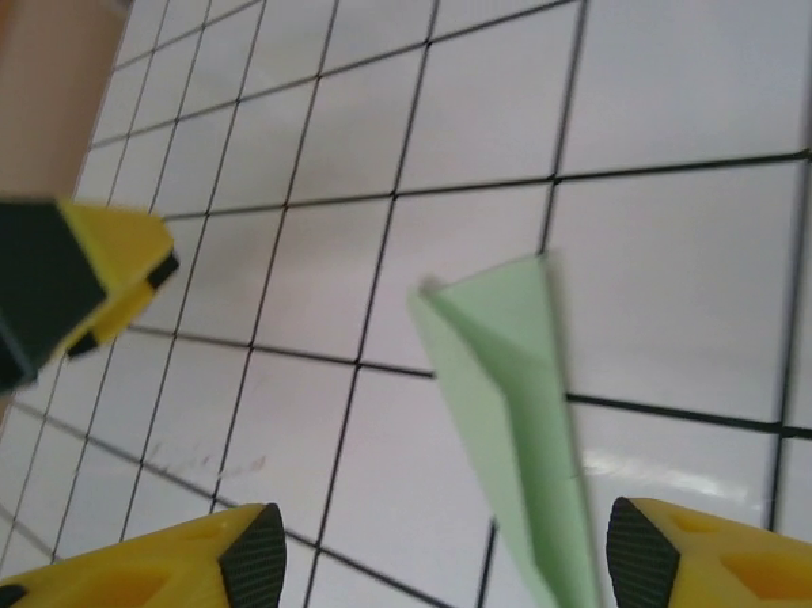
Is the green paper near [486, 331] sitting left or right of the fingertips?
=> Right
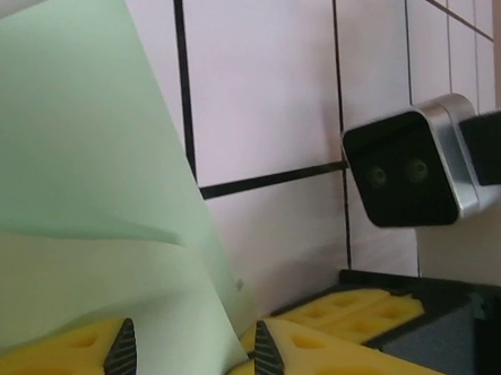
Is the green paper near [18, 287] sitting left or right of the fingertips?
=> Left
